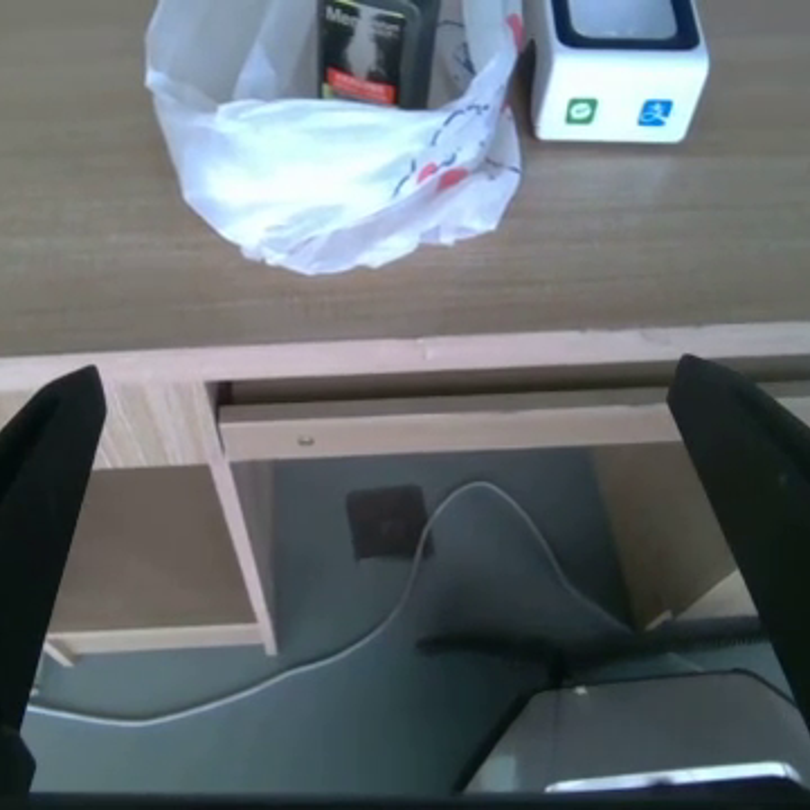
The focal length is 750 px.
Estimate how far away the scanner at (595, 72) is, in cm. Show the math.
Physical span ≈ 9.9 cm
Opposite edges: (534, 72), (707, 72)
Span in pixels = 707 − 534 = 173 px
Distance = focal length × physical span / span in pixels = 750 × 9.9 / 173 = 42.9 cm
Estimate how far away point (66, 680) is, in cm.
98.2
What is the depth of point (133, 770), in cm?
92.3
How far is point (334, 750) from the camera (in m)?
0.931
